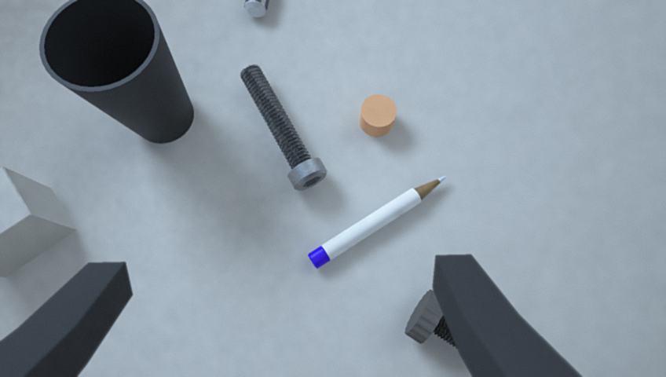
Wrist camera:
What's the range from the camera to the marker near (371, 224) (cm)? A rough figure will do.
34
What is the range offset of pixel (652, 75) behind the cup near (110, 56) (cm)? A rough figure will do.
7
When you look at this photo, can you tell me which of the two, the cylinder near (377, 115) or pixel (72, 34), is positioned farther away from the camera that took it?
cylinder near (377, 115)
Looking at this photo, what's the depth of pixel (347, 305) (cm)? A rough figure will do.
34
